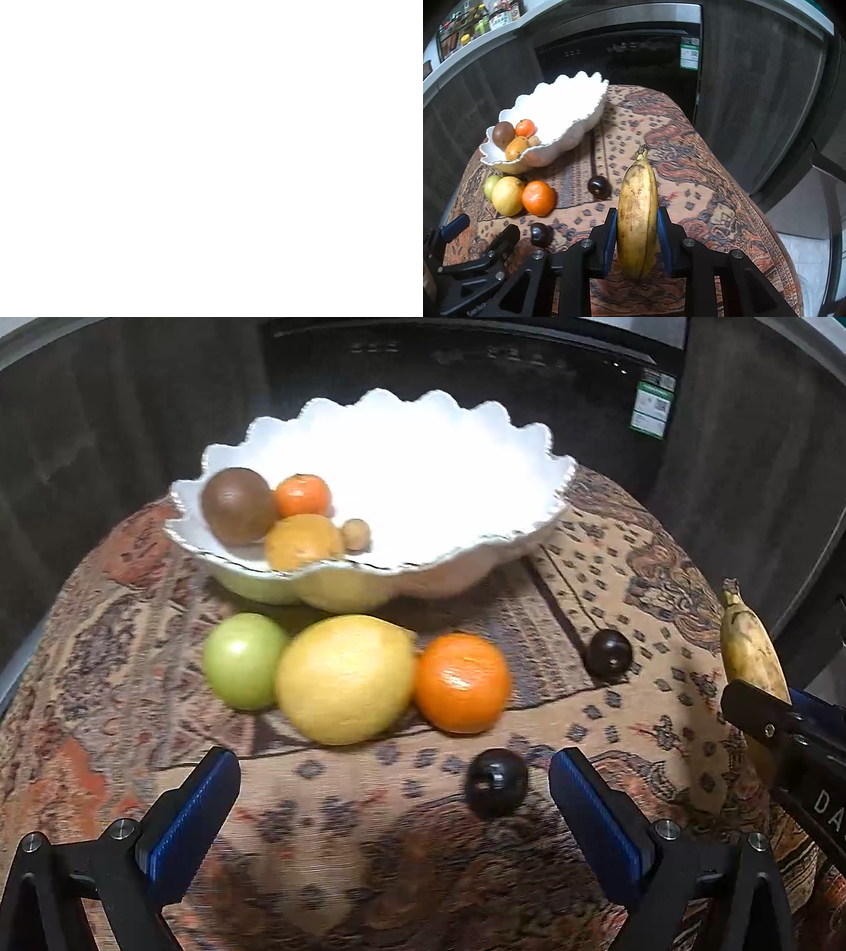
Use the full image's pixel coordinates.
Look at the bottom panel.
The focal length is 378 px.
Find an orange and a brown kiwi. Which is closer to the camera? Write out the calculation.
Orange: pixel (461, 683), depth ≈ 15.6 cm
Brown kiwi: pixel (237, 505), depth ≈ 22.0 cm
Comparison: 15.6 < 22.0
Closer: orange
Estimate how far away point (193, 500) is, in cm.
23.3
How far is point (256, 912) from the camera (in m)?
0.120
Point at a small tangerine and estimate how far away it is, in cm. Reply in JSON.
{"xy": [302, 495], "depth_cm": 25.4}
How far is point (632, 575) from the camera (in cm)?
23.4
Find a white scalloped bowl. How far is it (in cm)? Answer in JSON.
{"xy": [460, 471], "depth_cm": 30.1}
